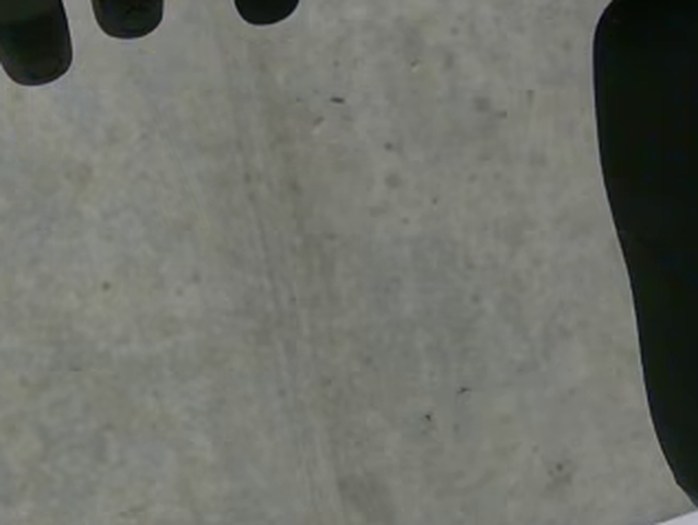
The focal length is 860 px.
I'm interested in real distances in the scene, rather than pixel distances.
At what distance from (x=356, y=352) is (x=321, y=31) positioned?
260mm

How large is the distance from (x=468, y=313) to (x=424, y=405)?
87mm

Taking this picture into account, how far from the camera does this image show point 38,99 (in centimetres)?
64.1

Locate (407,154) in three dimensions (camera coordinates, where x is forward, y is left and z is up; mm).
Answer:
(730, -47, 88)

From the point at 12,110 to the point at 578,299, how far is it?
0.495m

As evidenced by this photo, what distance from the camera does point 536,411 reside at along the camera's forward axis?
759mm

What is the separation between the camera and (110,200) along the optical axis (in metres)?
0.653

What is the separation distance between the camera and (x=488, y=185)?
2.466 feet

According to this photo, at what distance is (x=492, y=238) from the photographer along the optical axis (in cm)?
75.1

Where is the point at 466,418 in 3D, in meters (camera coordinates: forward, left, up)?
(0.738, -0.100, -0.134)

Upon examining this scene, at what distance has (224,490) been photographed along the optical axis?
67.0 centimetres

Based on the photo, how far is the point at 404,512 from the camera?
2.350 ft

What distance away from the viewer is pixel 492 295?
0.750m

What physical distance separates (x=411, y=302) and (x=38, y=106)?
33.1 cm

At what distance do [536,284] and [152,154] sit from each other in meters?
0.344

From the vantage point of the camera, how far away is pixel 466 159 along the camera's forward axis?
29.40 inches

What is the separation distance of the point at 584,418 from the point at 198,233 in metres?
0.380

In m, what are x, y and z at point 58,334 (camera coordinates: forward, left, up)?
(0.636, 0.219, -0.054)
